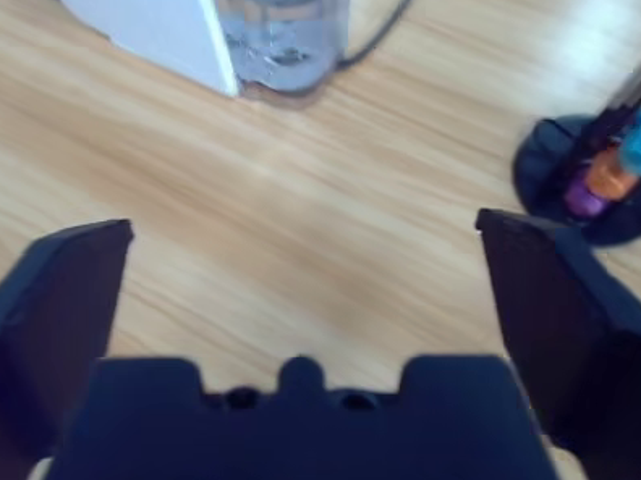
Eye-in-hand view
Question: Which has the larger depth value, the point at (590, 67) or the point at (619, 432)?
Answer: My answer is the point at (590, 67).

